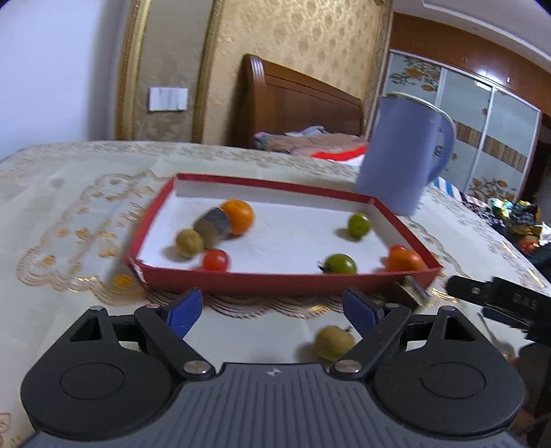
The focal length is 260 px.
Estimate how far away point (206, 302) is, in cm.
20.1
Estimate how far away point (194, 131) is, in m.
1.016
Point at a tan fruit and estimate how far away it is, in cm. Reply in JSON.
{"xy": [334, 342], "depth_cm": 16.4}
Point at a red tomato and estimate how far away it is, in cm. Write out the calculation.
Position in the image: (215, 259)
Edges: (202, 259), (230, 261)
Span in the image = sqrt((230 - 202)**2 + (261 - 259)**2) = 28 px
Actual span ~ 2.4 cm
Depth = focal length * actual span / span in the image = 260 * 2.4 / 28 = 22.3 cm
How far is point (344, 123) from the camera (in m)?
2.067
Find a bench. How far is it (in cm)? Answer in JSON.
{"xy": [61, 193], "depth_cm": 29.2}
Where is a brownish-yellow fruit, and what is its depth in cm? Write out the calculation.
Position in the image: (188, 243)
Edges: (180, 230), (195, 255)
Span in the image = sqrt((195 - 180)**2 + (255 - 230)**2) = 29 px
Actual span ~ 2.7 cm
Depth = focal length * actual span / span in the image = 260 * 2.7 / 29 = 24.2 cm
